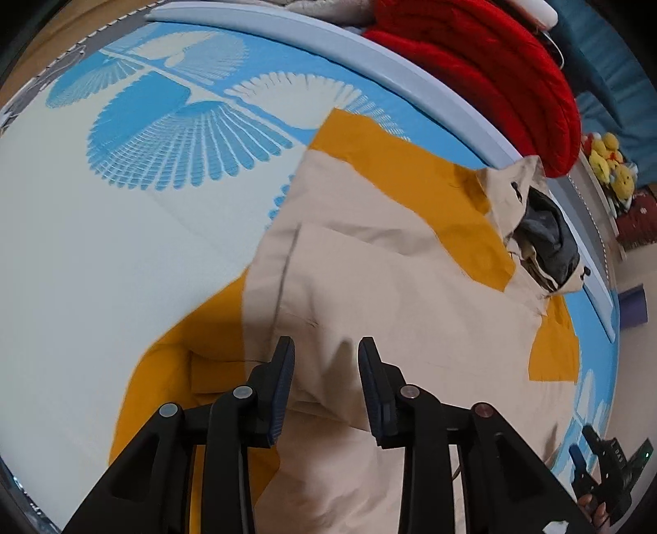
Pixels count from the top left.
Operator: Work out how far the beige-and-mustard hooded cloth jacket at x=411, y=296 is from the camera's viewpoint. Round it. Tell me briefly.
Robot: Along the camera's viewing axis, the beige-and-mustard hooded cloth jacket at x=411, y=296 is 19 cm out.
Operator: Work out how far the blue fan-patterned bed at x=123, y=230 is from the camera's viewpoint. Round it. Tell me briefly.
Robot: Along the camera's viewing axis, the blue fan-patterned bed at x=123, y=230 is 15 cm out.
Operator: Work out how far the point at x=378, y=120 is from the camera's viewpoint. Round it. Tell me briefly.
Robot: Along the camera's viewing axis, the point at x=378, y=120 is 28 cm out.
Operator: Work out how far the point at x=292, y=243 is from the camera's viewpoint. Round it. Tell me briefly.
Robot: Along the camera's viewing axis, the point at x=292, y=243 is 17 cm out.
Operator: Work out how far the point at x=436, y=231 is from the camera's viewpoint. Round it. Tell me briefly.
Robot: Along the camera's viewing axis, the point at x=436, y=231 is 20 cm out.
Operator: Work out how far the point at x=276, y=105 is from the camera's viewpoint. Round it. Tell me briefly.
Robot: Along the camera's viewing axis, the point at x=276, y=105 is 23 cm out.
